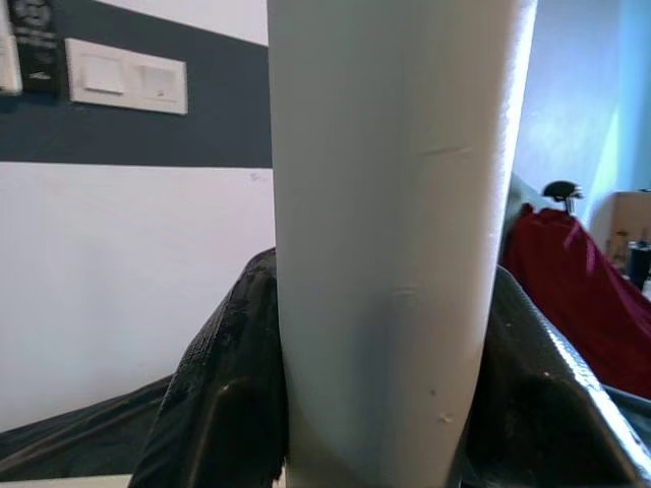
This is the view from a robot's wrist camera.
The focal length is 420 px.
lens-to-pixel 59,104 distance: 19 in
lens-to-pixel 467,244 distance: 2 in
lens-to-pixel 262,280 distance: 3 in
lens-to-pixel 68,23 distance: 19 in
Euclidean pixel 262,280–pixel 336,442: 1 in
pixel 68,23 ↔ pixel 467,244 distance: 23 in
